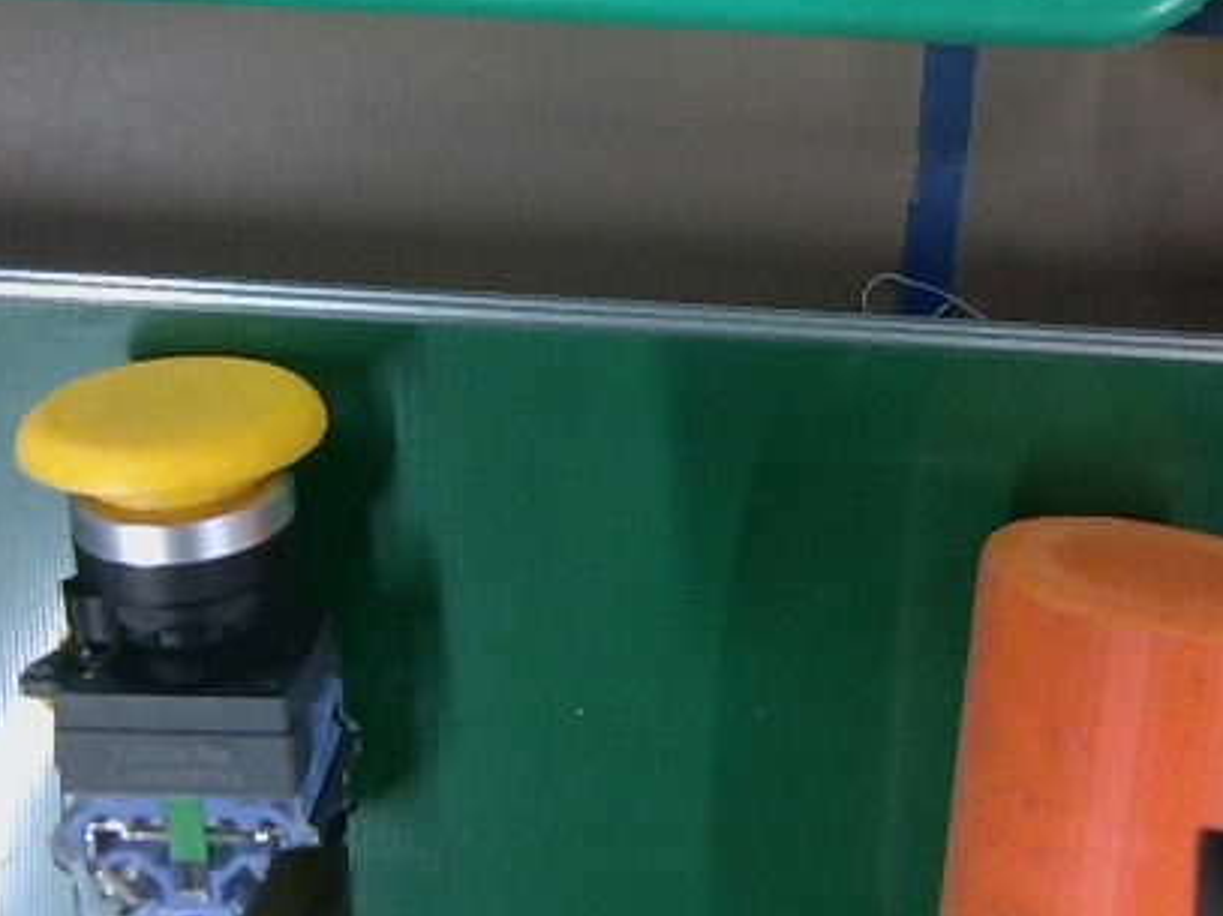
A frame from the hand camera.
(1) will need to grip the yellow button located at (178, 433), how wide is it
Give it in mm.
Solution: 39
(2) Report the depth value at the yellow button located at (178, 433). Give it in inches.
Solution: 7.1
